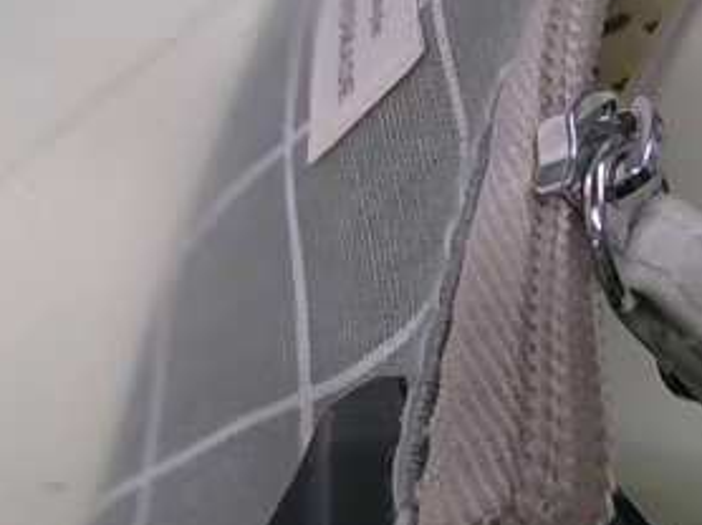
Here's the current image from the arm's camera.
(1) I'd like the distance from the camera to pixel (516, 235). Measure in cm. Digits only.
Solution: 7.2
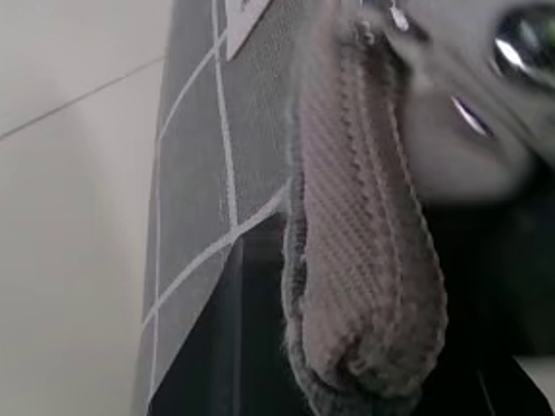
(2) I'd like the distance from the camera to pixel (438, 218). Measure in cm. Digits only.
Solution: 6.4
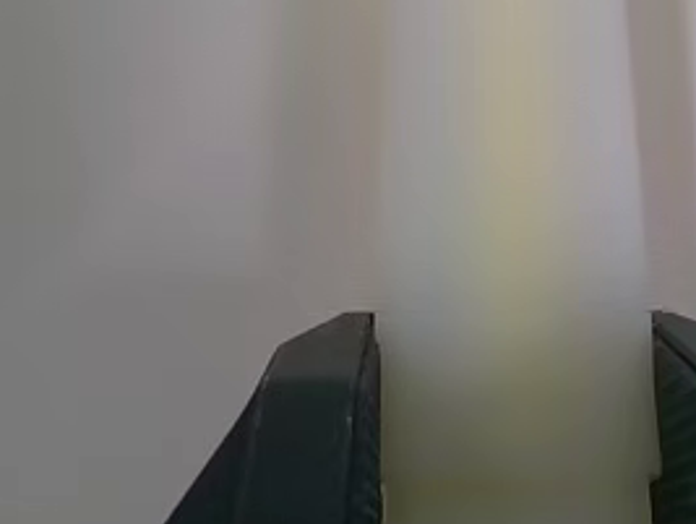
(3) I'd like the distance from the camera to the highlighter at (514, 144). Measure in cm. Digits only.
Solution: 8.8
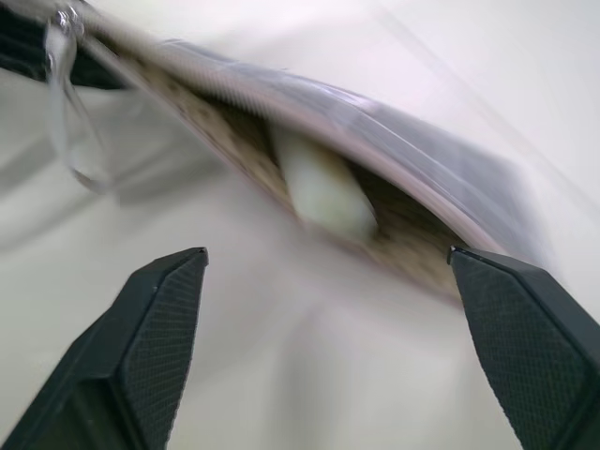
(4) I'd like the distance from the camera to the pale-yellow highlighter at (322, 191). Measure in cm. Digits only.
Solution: 14.3
